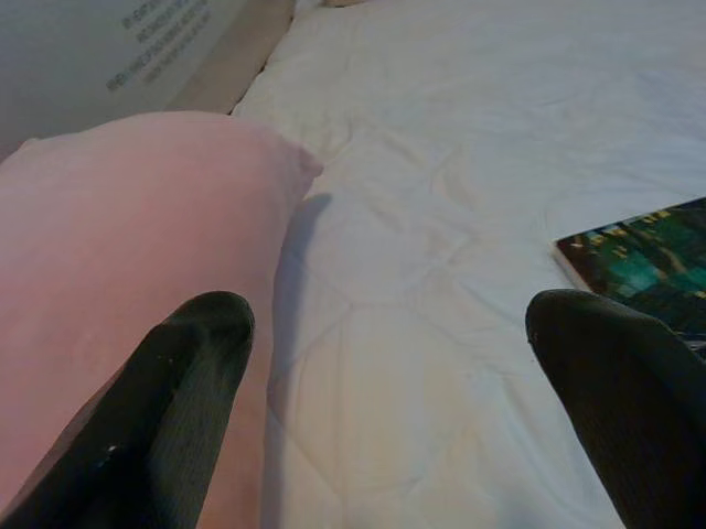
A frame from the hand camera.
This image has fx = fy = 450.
How far is the spot at (670,298) from where the picture was taken? Give it in mm. Number only.
Answer: 286
Are the camera and the spot at (583,71) separated by more than 950 millimeters? Yes or no?
Answer: No
Tell me the distance between the camera and the spot at (428,237). Give it in mm. Number only.
Answer: 390
